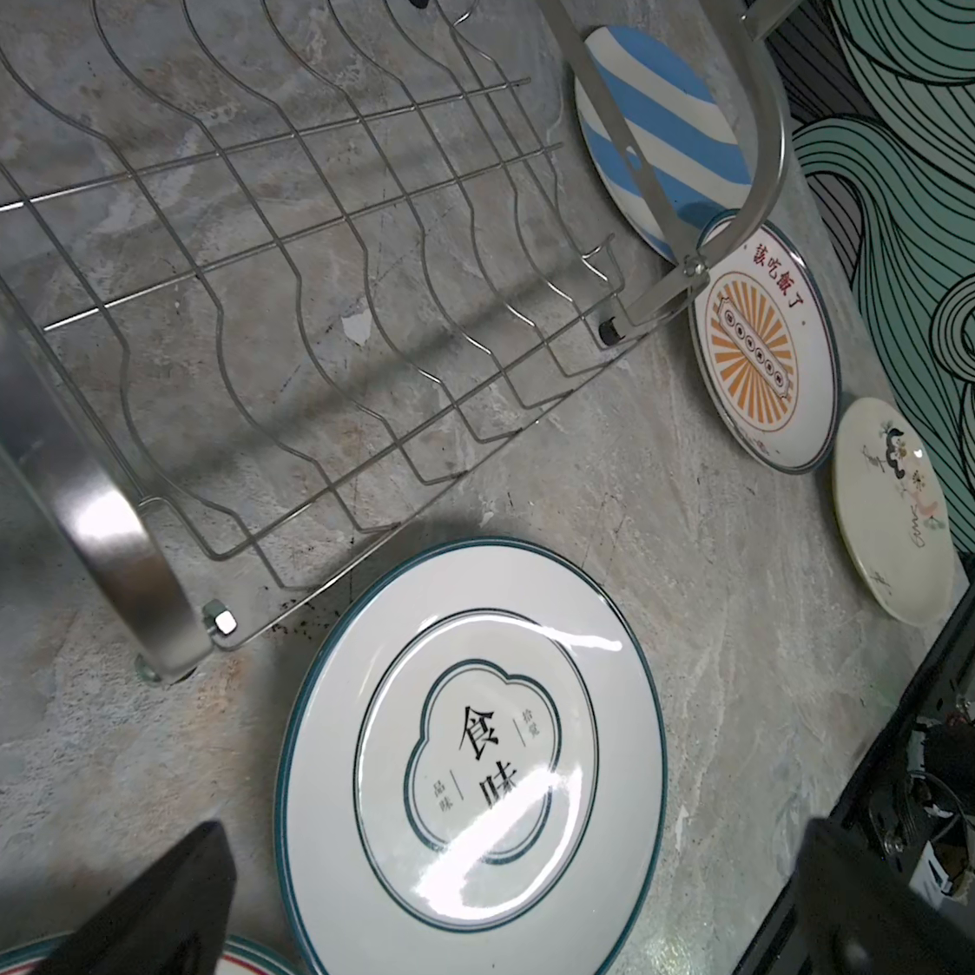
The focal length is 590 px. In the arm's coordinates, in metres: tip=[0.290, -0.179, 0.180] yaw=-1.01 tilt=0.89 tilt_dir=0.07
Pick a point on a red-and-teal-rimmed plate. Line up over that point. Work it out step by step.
Red-and-teal-rimmed plate: at (240, 974)
Going straight down, the gripper lands at: (299, 760)
Offset right in the image ≈ -0.015 m
Offset up in the image ≈ -0.063 m
Image right, in the arm's axes = (cos(yaw), sin(yaw)) = (cos(-1.01), sin(-1.01)) = (0.532, -0.847)
Image up, in the arm's axes = (-sin(yaw), cos(yaw)) = (0.847, 0.532)
Move = offset right · image right + offset up · image up = -0.015 · (0.532, -0.847) + (-0.063) · (0.847, 0.532) = (-0.061, -0.021) m
Target = tip + move = (0.290, -0.179) + (-0.061, -0.021) = (0.229, -0.200) m
Length of the move = √((-0.061)² + (-0.021)²) = 0.065 m
Lined up before moving (within 0.02 m)? 0.065 ≥ 0.02, so no
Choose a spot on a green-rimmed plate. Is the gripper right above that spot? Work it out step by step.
Green-rimmed plate: at (471, 779)
Going straight down, the gripper lands at: (299, 760)
Offset right in the image ≈ 0.084 m
Offset up in the image ≈ -0.014 m
Image right, in the arm's axes = (cos(yaw), sin(yaw)) = (cos(-1.01), sin(-1.01)) = (0.532, -0.847)
Image up, in the arm's axes = (-sin(yaw), cos(yaw)) = (0.847, 0.532)
Move = offset right · image right + offset up · image up = 0.084 · (0.532, -0.847) + (-0.014) · (0.847, 0.532) = (0.033, -0.079) m
Target = tip + move = (0.290, -0.179) + (0.033, -0.079) = (0.323, -0.258) m
Length of the move = √(0.033² + (-0.079)²) = 0.086 m
Lined up (within 0.02 m)? 0.086 ≥ 0.02, so no
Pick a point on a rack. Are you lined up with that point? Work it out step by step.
Rack: at (245, 333)
Going straight down, the gripper lands at: (299, 760)
Offset right in the image ≈ -0.038 m
Offset up in the image ≈ 0.168 m
Image right, in the arm's axes = (cos(yaw), sin(yaw)) = (cos(-1.01), sin(-1.01)) = (0.532, -0.847)
Image up, in the arm's axes = (-sin(yaw), cos(yaw)) = (0.847, 0.532)
Move = offset right · image right + offset up · image up = -0.038 · (0.532, -0.847) + 0.168 · (0.847, 0.532) = (0.122, 0.122) m
Target = tip + move = (0.290, -0.179) + (0.122, 0.122) = (0.412, -0.057) m
Length of the move = √(0.122² + 0.122²) = 0.173 m
Lined up (within 0.02 m)? 0.173 ≥ 0.02, so no
